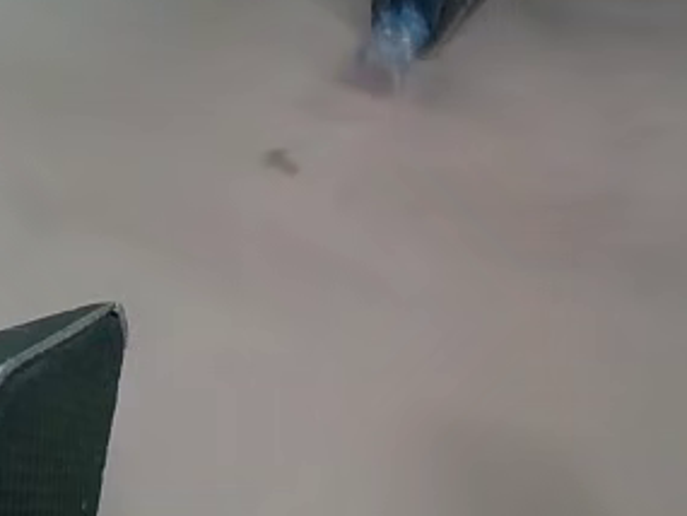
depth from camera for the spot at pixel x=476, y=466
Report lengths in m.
0.148 m

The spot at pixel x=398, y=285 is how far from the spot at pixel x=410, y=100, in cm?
5.8 cm

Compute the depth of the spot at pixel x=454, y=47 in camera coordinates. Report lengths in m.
0.232 m

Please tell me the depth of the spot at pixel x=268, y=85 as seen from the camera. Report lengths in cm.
22.0 cm

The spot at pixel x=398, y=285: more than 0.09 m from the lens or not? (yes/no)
yes

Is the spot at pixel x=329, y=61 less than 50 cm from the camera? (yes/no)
yes

